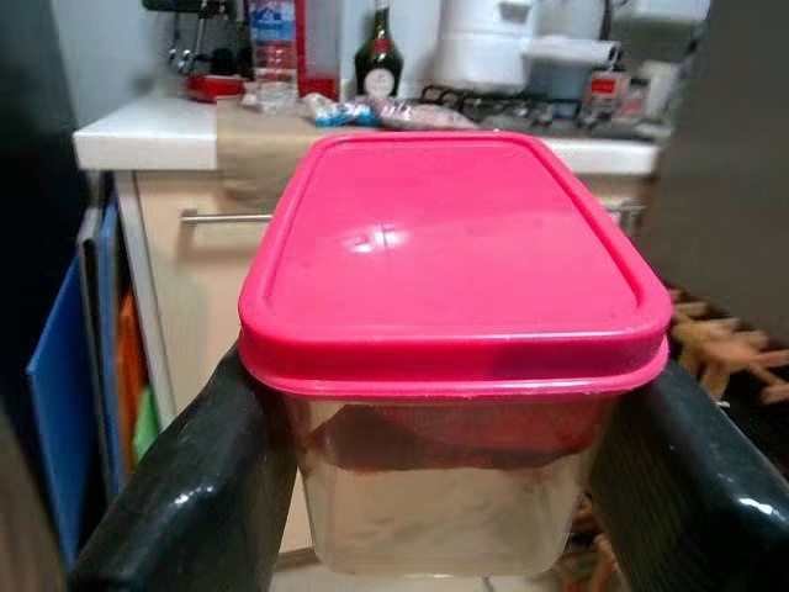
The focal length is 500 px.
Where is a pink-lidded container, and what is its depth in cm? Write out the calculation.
Position in the image: (453, 315)
Edges: (241, 353), (666, 353)
Size in the image = 666 - 241 = 425 px
True size ≈ 5.7 cm
Distance from the camera = focal length · true size / size in the image = 500 · 5.7 / 425 = 6.7 cm
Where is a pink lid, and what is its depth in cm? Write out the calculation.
Position in the image: (434, 265)
Edges: (251, 267), (646, 264)
Size in the image = √((646 - 251)² + (267 - 264)²) = 395 px
True size ≈ 5.9 cm
Distance from the camera = focal length · true size / size in the image = 500 · 5.9 / 395 = 7.5 cm
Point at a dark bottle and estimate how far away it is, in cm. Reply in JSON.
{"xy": [379, 61], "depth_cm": 93.7}
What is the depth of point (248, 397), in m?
0.07
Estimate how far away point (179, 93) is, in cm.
92.5
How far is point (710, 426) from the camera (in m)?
0.06
